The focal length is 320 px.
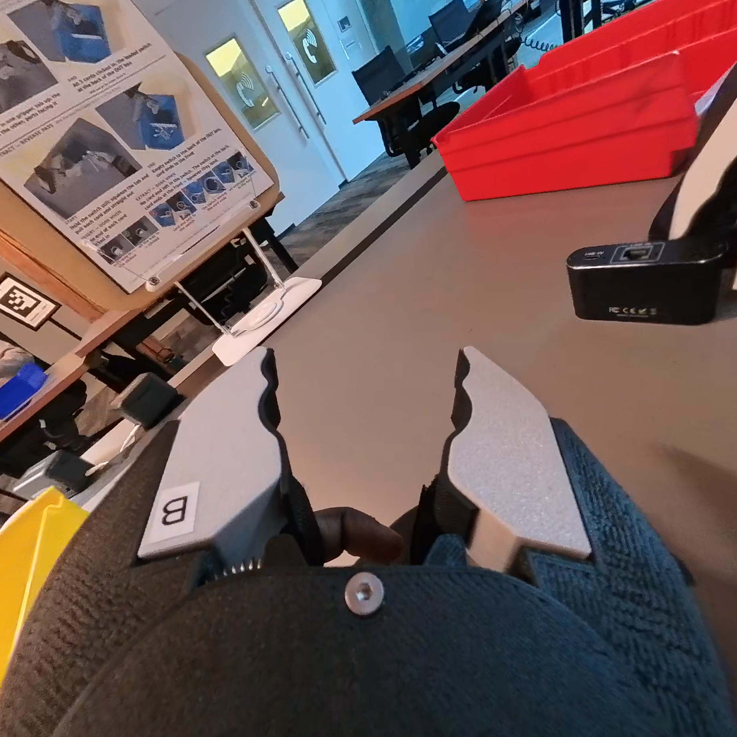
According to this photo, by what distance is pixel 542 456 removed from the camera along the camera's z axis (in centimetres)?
7.6

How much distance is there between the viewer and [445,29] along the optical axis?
3.069m

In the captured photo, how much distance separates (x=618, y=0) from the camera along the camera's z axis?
3383mm

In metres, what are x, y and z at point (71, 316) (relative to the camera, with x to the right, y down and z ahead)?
(-2.158, -0.379, 2.342)

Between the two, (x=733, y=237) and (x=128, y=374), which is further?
(x=128, y=374)

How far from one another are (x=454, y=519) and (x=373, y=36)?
651.7cm

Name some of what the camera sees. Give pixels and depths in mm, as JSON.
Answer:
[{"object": "yellow bin", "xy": [17, 569], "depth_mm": 271}, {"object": "instruction board", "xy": [108, 133], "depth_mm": 437}, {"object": "switch", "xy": [645, 282], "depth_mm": 203}, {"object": "white stand", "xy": [270, 316], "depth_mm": 587}]

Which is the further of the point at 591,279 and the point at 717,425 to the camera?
the point at 591,279

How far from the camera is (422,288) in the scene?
404 millimetres

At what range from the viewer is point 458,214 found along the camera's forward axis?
0.500m

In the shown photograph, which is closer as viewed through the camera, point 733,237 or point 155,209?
point 733,237

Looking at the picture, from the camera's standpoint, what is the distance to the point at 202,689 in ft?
0.131

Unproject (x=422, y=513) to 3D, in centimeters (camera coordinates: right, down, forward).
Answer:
(3.2, 8.7, 19.4)

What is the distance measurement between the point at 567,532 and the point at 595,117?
414 mm

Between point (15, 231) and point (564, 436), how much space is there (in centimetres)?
62.5

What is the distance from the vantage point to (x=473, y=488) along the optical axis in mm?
69

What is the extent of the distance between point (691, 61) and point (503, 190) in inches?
8.87

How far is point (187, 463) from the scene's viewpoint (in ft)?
0.247
